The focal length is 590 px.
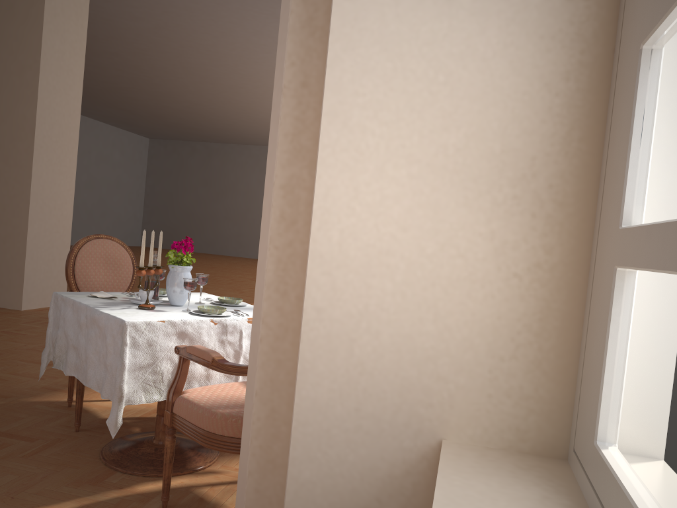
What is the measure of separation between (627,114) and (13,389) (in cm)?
359

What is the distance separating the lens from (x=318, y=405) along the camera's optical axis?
2.55 ft

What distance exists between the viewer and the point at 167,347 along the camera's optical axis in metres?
2.17

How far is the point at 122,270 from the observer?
3297mm

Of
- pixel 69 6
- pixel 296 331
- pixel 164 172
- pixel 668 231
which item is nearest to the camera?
pixel 668 231

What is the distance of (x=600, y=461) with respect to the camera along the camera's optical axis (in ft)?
1.82

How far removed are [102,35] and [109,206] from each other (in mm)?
10904

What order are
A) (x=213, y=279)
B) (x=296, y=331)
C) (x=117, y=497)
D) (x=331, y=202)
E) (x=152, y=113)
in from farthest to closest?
(x=152, y=113)
(x=213, y=279)
(x=117, y=497)
(x=296, y=331)
(x=331, y=202)

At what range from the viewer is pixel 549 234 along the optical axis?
71 centimetres

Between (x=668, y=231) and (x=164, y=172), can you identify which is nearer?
(x=668, y=231)

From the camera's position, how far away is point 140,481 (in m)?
2.33

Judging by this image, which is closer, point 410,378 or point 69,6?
point 410,378

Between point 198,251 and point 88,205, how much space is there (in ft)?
13.7

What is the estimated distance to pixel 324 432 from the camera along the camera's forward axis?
0.78 meters

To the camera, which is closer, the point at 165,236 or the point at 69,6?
the point at 69,6

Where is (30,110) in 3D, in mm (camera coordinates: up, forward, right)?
(1498, 5843, -3074)

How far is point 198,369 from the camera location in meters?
2.27

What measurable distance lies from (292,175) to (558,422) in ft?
1.79

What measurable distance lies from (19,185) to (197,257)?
1233 cm

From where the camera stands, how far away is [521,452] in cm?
72

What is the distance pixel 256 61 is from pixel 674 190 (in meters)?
10.6

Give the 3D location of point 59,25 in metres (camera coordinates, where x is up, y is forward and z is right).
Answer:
(2.42, 6.01, -2.86)

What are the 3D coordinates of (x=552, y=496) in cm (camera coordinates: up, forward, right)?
(-24, 60, 22)
